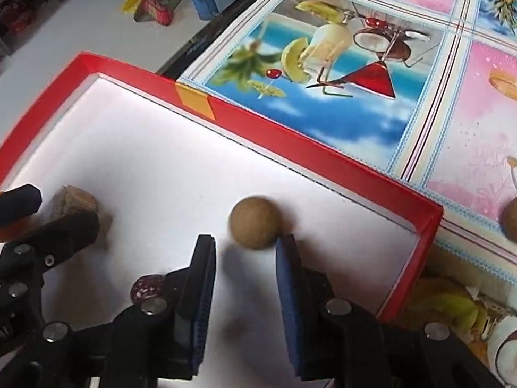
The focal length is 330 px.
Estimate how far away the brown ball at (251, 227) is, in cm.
13.0
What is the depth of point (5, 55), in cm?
257.7
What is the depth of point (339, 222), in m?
0.128
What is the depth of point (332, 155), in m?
0.116
